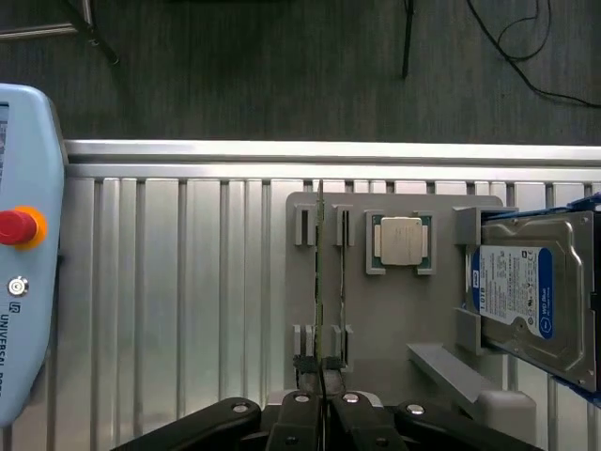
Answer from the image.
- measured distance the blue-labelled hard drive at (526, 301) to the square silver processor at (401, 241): 0.11 m
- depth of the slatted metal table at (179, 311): 0.35 m
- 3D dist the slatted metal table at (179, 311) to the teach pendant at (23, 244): 0.14 m
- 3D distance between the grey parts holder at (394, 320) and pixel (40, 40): 1.44 m
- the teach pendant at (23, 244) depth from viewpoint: 0.31 m
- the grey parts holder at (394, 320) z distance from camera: 0.35 m
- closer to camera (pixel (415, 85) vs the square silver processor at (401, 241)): The square silver processor at (401, 241)
